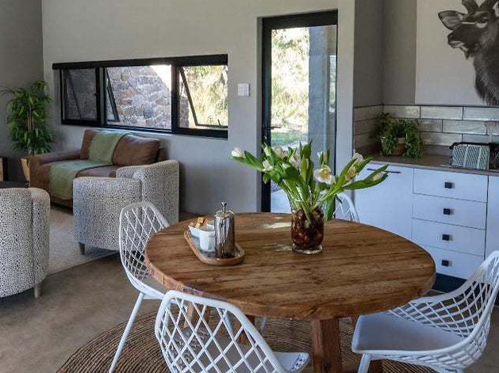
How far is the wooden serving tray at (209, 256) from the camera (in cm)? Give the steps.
Edge pixels: (183, 234), (244, 256)
Physical span ≈ 25.7 cm
Apparent span = sqrt((244 - 183)^2 + (256 - 234)^2) = 65 px
Focal length ≈ 510 px
Distance = focal length * physical span / apparent span = 510 * 25.7 / 65 = 201.6 cm
